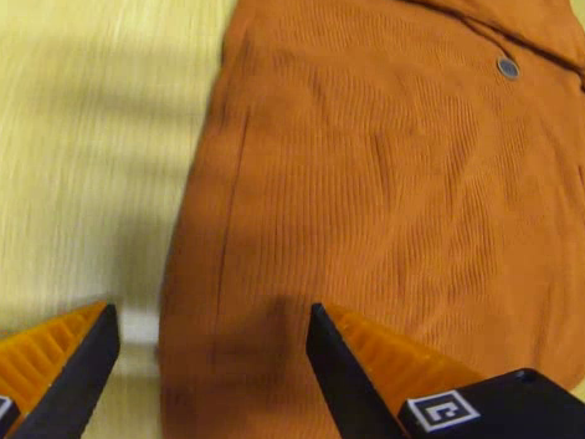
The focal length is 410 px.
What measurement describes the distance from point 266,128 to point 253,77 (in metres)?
0.032

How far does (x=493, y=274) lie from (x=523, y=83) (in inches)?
6.91

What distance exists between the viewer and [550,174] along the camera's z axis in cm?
24.3

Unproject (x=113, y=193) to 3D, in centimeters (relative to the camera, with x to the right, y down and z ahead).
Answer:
(-7.5, -1.1, 15.4)

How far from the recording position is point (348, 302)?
173 millimetres

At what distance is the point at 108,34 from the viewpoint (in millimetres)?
166

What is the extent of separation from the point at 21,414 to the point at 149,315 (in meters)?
0.085

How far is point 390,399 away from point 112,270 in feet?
0.383

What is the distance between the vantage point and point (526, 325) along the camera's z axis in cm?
19.9

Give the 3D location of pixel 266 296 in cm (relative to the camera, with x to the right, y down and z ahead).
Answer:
(-1.0, 3.6, 16.2)

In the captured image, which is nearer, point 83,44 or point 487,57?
point 83,44

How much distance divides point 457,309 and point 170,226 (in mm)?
149

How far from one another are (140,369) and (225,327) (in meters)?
0.041

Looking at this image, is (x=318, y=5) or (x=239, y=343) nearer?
(x=239, y=343)

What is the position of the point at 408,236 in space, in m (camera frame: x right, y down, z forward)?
(0.057, 0.011, 0.190)

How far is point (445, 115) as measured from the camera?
0.218 metres

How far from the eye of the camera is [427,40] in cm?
23.5

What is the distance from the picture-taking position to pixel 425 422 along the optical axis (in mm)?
74

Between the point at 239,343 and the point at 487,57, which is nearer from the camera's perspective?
the point at 239,343

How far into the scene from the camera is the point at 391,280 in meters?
0.182

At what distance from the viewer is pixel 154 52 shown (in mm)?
173
